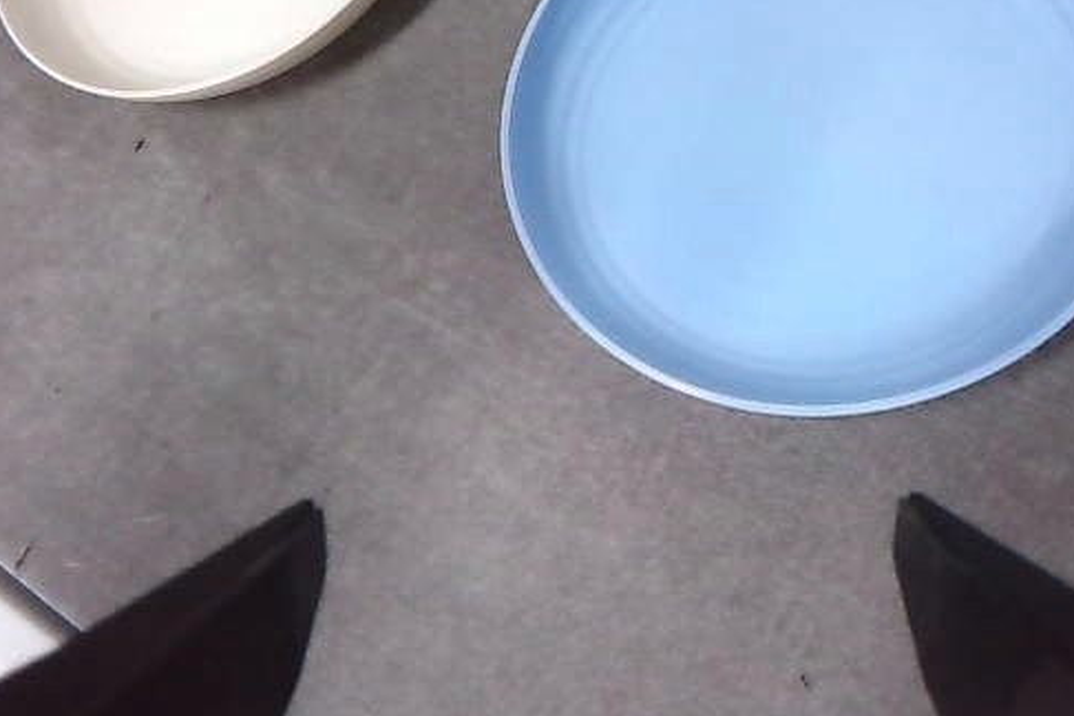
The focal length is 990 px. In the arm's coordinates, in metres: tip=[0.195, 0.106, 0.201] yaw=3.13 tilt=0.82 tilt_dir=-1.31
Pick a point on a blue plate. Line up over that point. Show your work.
Blue plate: at (840, 100)
Going straight down, the gripper lands at: (782, 641)
Error right in the picture: about 0.031 m
Error up in the picture: about 0.165 m
Picture right, in the arm's axes = (cos(yaw), sin(yaw)) = (cos(3.13), sin(3.13)) = (-1.000, 0.012)
Picture up, in the arm's axes = (-sin(yaw), cos(yaw)) = (-0.012, -1.000)
Move = error right * picture right + error up * picture up = 0.031 * (-1.000, 0.012) + 0.165 * (-0.012, -1.000) = (-0.033, -0.165) m
Target = tip + move = (0.195, 0.106) + (-0.033, -0.165) = (0.162, -0.059) m
Length of the move = sqrt((-0.033)^2 + (-0.165)^2) = 0.168 m
Lined up to begin with (within 0.02 m)? 0.168 >= 0.02, so no
